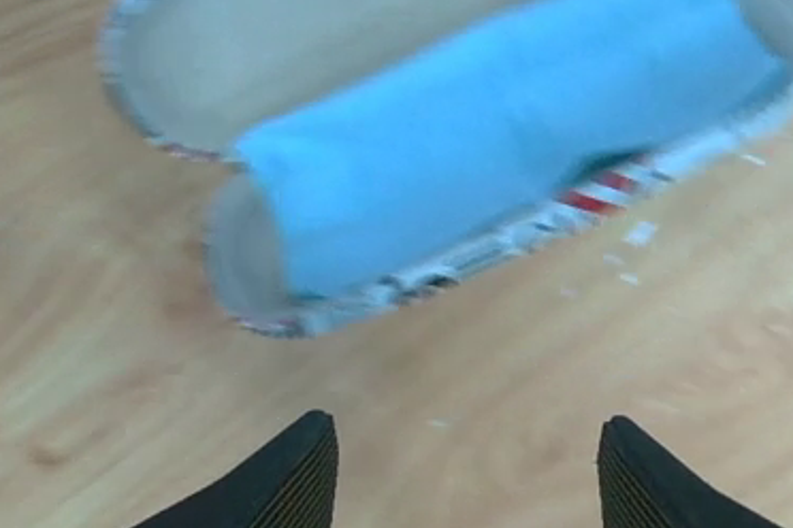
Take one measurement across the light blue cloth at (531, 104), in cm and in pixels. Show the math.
Physical size ~ 13.2 cm
Edges: (276, 222), (737, 10)
Size in pixels = sqrt((737 - 276)**2 + (222 - 10)**2) = 507 px
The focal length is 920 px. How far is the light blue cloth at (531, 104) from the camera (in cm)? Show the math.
Depth = focal length * physical size / size in pixels = 920 * 13.2 / 507 = 24.0 cm
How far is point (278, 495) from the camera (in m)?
0.106
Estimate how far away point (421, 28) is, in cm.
23.9
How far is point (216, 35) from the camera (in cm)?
21.5
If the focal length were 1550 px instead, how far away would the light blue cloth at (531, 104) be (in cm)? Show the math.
Depth = focal length * physical size / size in pixels = 1550 * 13.2 / 507 = 40.4 cm
